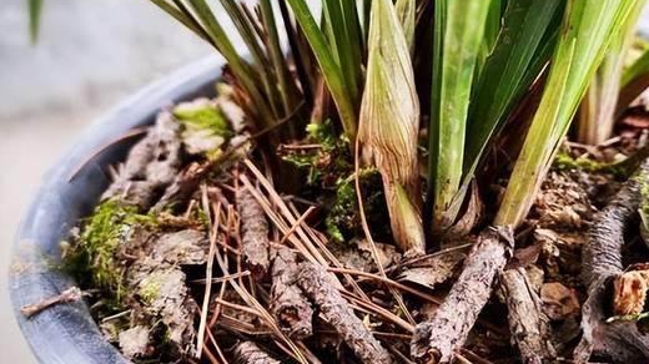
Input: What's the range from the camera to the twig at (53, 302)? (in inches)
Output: 11.5
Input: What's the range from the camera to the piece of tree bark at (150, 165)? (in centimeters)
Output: 34.1
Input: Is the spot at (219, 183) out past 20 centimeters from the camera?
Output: Yes
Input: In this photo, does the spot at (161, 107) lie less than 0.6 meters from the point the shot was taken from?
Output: Yes
